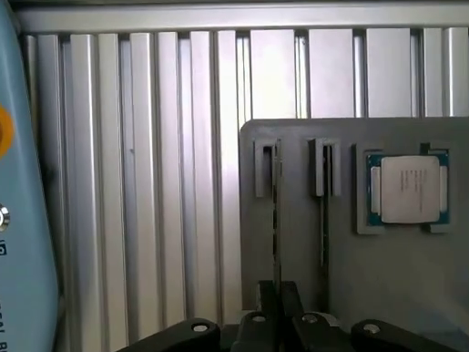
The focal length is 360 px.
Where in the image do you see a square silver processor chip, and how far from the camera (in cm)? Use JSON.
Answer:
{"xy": [408, 189], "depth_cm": 22.0}

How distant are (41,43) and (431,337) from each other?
0.323 meters

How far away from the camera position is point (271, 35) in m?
0.242

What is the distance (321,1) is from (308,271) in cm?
18.4

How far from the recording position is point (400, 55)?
0.241 m

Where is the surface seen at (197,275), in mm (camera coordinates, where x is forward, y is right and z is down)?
(243, -25, 68)

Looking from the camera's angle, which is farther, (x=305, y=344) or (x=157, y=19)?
(x=157, y=19)

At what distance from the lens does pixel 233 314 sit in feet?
0.792

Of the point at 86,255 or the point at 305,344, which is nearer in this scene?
the point at 305,344

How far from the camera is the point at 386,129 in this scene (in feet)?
0.768

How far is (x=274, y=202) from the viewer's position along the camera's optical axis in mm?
230

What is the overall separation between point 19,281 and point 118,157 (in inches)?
3.67

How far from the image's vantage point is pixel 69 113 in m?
0.246

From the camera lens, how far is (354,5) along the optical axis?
0.245 meters

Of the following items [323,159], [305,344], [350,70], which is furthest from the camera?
[350,70]

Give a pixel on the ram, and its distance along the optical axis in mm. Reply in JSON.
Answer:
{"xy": [276, 232], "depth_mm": 236}

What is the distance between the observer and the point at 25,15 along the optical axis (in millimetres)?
245

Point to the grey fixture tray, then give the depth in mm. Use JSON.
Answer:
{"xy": [385, 269], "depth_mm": 234}

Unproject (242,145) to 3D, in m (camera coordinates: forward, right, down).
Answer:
(0.238, 0.006, -0.020)

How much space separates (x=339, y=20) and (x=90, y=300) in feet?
0.831
